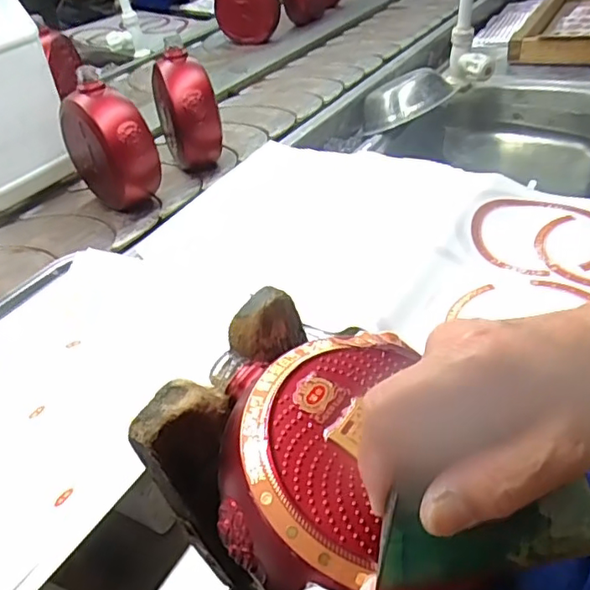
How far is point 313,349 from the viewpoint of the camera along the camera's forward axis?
0.288 meters

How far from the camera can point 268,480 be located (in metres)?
0.234

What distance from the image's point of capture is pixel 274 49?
137.4cm

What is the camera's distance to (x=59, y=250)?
63.9 centimetres

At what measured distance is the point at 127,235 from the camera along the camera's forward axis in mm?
636

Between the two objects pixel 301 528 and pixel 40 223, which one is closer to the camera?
pixel 301 528

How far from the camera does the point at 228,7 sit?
137.6cm

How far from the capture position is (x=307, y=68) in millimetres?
1053

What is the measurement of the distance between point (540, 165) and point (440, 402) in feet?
2.539

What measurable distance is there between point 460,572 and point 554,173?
2.584ft

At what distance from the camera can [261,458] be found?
0.240 meters

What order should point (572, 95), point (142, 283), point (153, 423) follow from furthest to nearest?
point (572, 95) → point (142, 283) → point (153, 423)

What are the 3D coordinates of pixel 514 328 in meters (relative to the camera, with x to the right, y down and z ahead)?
(0.080, 0.012, 0.204)

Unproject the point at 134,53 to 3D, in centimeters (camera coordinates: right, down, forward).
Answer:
(-39.5, -59.4, 137.7)

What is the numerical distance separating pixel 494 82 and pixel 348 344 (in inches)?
32.21

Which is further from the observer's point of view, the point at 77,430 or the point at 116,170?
the point at 116,170

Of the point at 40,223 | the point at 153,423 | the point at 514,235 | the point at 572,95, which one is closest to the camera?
the point at 153,423

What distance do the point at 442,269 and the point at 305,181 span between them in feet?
0.965

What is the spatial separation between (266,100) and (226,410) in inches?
30.20

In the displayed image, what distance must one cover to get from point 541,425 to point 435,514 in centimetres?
4.9

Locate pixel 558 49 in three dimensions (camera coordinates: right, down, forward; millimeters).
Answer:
(458, -427, 973)

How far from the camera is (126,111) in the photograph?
62.5 centimetres

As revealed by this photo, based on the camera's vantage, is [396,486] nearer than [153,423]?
Yes
